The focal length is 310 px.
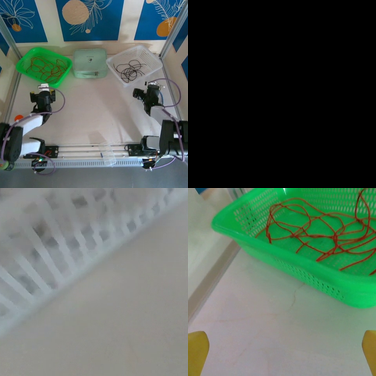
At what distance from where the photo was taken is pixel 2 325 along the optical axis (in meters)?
0.195

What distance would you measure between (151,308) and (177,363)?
0.039 metres

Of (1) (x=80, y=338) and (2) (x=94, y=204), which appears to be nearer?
(2) (x=94, y=204)

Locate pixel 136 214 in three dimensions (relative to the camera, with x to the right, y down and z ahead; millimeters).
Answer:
(26, -41, 188)

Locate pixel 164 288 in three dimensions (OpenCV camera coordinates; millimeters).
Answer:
(45, 4, 196)

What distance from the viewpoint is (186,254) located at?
0.204m

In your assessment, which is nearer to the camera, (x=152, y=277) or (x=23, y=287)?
(x=23, y=287)

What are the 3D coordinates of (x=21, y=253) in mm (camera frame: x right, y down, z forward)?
(-31, -12, 140)

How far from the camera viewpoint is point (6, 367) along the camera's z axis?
0.196 meters

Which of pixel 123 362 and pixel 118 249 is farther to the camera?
pixel 118 249

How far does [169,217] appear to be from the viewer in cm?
22.4

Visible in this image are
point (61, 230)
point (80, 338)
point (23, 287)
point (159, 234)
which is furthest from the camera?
point (159, 234)

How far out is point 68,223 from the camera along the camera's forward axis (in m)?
0.147

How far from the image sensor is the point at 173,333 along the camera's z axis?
178 millimetres

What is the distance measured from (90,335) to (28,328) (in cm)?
4.3

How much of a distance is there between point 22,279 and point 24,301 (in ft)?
0.088

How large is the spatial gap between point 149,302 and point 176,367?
1.79 inches

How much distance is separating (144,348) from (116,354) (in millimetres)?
17

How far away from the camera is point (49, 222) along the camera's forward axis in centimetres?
13.5

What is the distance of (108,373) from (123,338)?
2.3 centimetres

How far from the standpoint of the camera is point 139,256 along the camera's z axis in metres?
0.213

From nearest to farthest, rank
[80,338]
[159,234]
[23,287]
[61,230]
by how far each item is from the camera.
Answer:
[61,230], [23,287], [80,338], [159,234]

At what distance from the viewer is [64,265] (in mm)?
181
